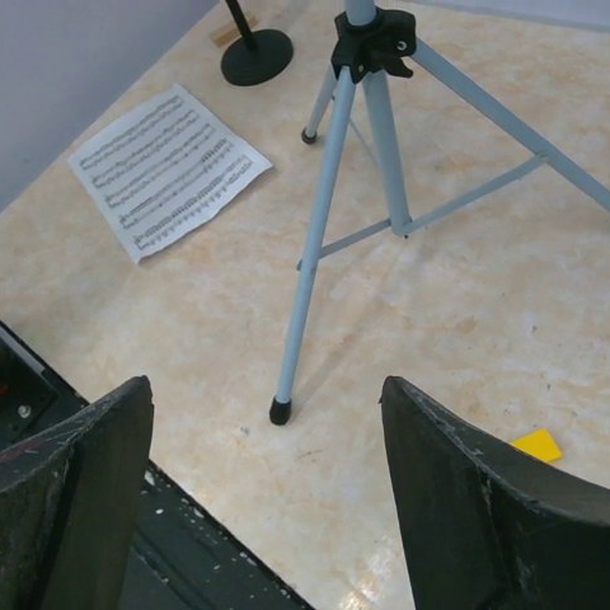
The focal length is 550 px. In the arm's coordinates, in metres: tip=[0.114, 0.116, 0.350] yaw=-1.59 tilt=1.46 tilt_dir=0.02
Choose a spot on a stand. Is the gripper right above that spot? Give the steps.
Stand: pixel (376, 32)
Going straight down, the gripper lands at: (398, 572)
Offset right in the image ≈ 0.047 m (as if seen from straight overhead; perspective puts the point's pixel left of the landing spot)
Offset up in the image ≈ 0.284 m
Image right, in the arm's axes = (cos(yaw), sin(yaw)) = (cos(-1.59), sin(-1.59)) = (-0.019, -1.000)
Image up, in the arm's axes = (-sin(yaw), cos(yaw)) = (1.000, -0.019)
Move = offset right × image right + offset up × image up = 0.047 × (-0.019, -1.000) + 0.284 × (1.000, -0.019) = (0.283, -0.052) m
New position = tip + move = (0.114, 0.116) + (0.283, -0.052) = (0.397, 0.064) m
Distance to move = √(0.283² + (-0.052)²) = 0.288 m
Lined up (within 0.02 m)? 0.288 ≥ 0.02, so no
